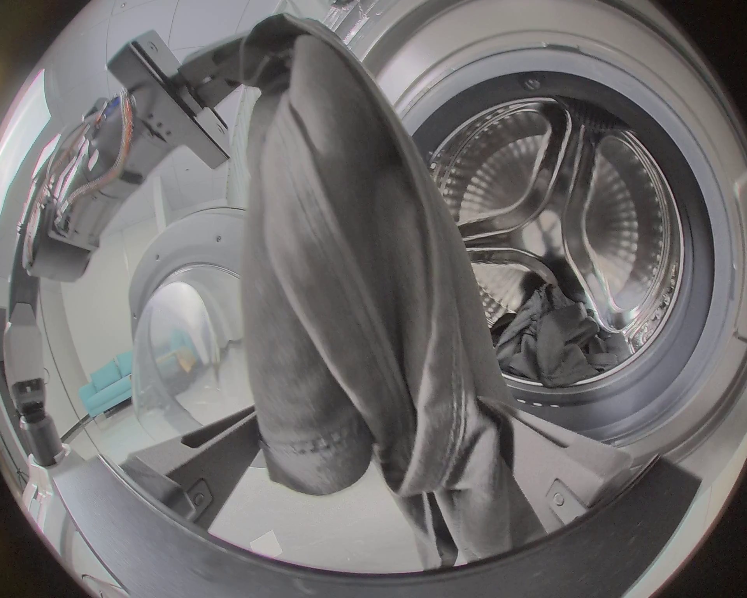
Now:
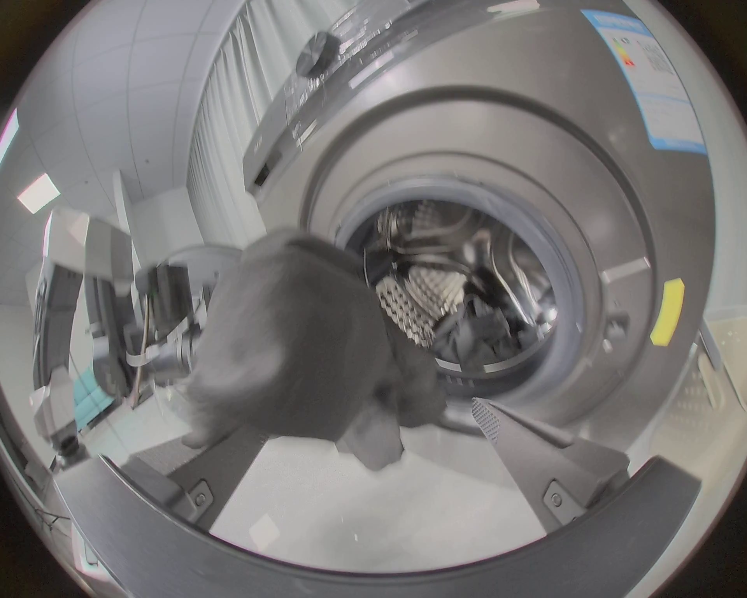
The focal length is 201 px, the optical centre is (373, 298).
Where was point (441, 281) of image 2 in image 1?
[494, 279]
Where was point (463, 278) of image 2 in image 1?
[523, 273]
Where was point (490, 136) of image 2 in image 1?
out of view
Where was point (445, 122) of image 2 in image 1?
out of view
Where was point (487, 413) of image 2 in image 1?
moved
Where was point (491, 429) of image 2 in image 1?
moved
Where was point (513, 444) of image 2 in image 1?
on the gripper
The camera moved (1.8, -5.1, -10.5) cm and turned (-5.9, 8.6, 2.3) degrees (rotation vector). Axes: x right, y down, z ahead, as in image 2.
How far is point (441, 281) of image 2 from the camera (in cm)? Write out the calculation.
Same point in image 1: (494, 279)
Lens distortion: too large to triangulate
Depth ≈ 52.9 cm
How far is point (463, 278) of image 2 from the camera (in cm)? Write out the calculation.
Same point in image 1: (523, 273)
Lens distortion: too large to triangulate
Depth ≈ 47.2 cm
